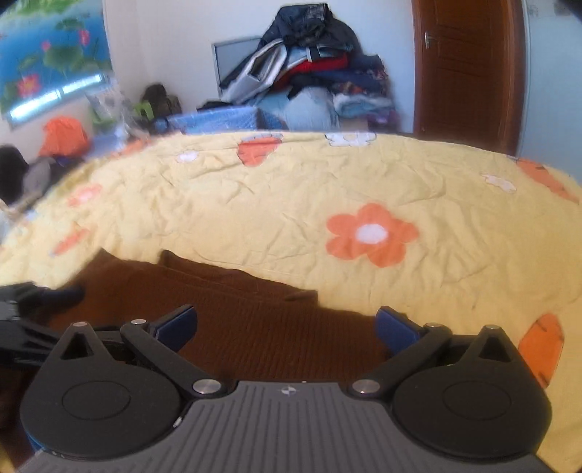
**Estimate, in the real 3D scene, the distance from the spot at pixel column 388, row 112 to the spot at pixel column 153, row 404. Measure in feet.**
6.7 feet

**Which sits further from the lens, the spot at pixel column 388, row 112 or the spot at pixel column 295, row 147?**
The spot at pixel column 388, row 112

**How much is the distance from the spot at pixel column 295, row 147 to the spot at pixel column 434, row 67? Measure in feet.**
6.5 feet

